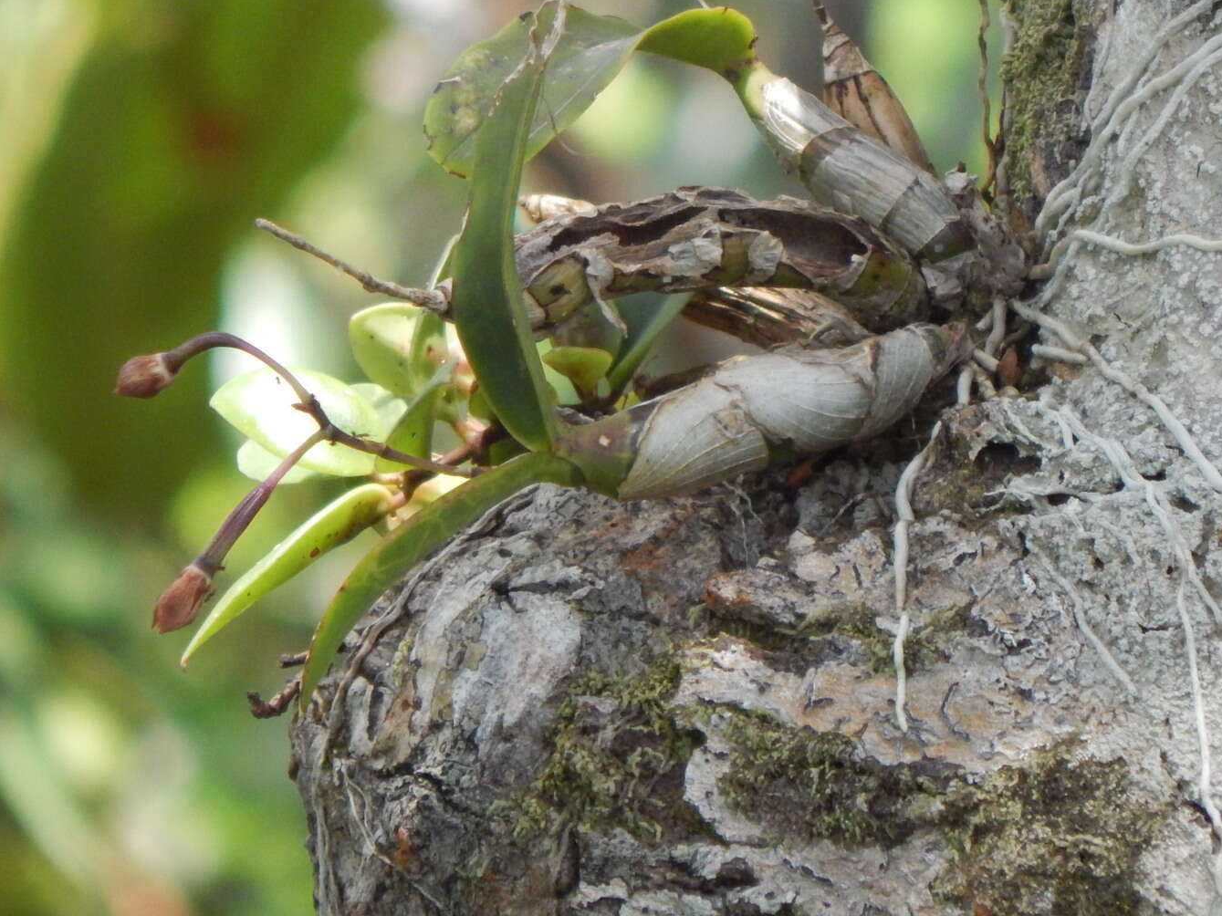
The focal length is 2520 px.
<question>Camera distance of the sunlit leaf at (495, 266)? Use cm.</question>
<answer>32.6</answer>
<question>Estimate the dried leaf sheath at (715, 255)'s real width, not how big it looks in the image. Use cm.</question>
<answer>1.4</answer>
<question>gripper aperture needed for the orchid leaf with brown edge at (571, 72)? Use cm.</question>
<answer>1.7</answer>
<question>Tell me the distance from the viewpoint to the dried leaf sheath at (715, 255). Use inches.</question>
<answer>14.2</answer>
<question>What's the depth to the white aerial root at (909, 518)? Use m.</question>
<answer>0.353</answer>
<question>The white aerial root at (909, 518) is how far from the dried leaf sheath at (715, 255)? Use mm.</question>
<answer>46</answer>
